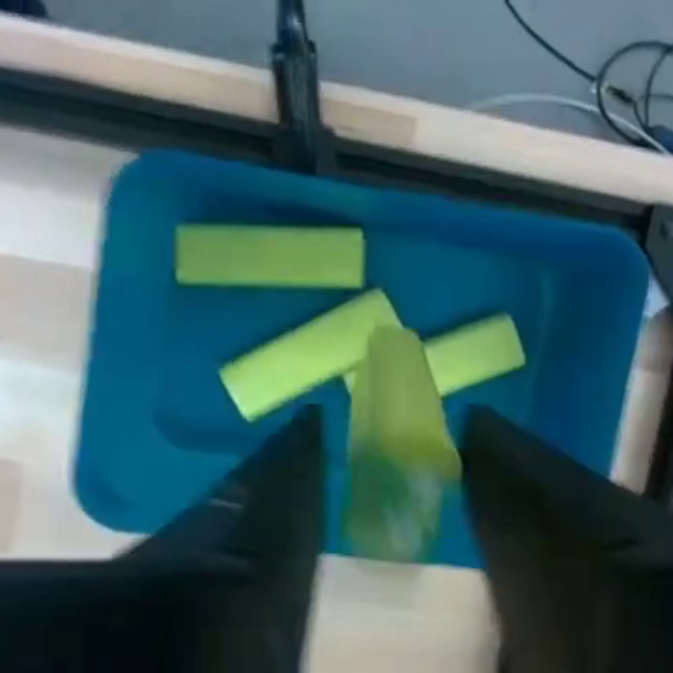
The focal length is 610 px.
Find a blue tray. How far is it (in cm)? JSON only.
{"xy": [470, 260], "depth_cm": 26.3}
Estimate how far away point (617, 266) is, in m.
0.223
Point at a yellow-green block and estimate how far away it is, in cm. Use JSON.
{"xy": [229, 253], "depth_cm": 24.7}
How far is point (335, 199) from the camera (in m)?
0.215
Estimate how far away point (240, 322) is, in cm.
26.2
